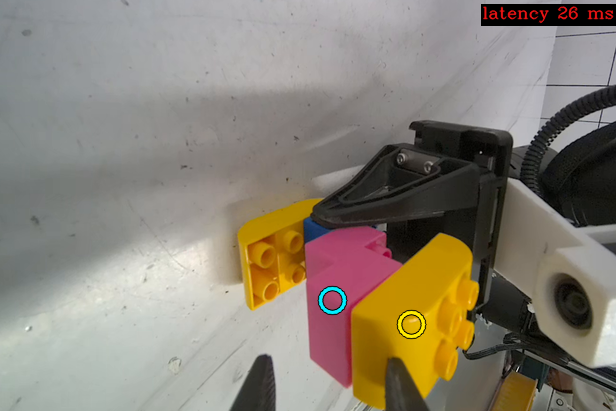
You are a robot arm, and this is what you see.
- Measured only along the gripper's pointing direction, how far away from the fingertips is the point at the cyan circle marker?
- ~1.4 cm
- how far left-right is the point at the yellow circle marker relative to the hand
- 2.1 cm to the right
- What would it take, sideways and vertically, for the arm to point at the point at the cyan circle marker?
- 0.1 cm to the left / 1.3 cm up
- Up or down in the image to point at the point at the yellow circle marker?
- Up
